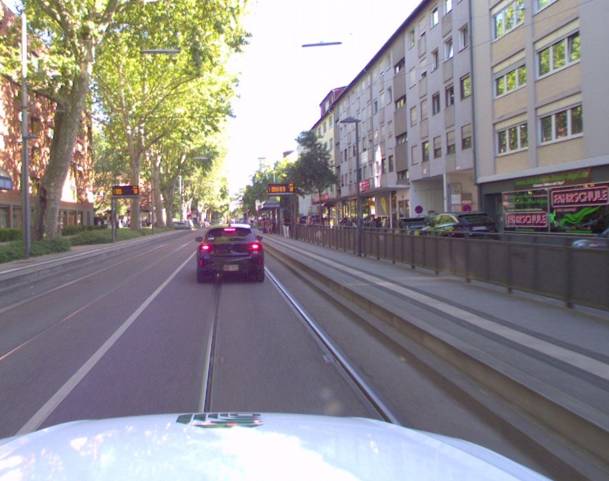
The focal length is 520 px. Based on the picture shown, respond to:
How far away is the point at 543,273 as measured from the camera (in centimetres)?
814

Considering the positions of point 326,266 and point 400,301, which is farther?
point 326,266

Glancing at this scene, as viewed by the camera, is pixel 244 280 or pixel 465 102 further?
pixel 465 102

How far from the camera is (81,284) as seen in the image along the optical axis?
12.1 meters

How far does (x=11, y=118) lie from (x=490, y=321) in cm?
4718

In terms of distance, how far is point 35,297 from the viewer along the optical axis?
10212mm

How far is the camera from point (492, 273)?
9.60m

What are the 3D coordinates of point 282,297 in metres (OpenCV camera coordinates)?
(-0.52, 1.09, 10.21)

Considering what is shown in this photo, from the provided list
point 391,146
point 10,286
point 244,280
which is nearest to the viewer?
point 10,286

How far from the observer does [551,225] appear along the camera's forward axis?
23.6m

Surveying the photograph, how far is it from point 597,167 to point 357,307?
645 inches

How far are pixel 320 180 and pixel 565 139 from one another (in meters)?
31.0

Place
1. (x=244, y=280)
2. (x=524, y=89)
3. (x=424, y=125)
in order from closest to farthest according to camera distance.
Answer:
(x=244, y=280), (x=524, y=89), (x=424, y=125)

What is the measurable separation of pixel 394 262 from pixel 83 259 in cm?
1029

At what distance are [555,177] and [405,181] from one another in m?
17.6

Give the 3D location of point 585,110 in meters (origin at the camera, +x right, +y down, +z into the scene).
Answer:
(10.03, -4.77, 21.04)

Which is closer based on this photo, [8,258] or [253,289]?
[253,289]

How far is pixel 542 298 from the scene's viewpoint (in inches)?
327

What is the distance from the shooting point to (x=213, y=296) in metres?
10.3

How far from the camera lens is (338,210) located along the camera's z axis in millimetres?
64862

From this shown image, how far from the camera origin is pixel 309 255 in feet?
57.7

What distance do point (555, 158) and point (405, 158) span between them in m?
17.8

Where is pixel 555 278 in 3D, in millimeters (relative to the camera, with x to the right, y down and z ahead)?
(3336, 486, 7907)
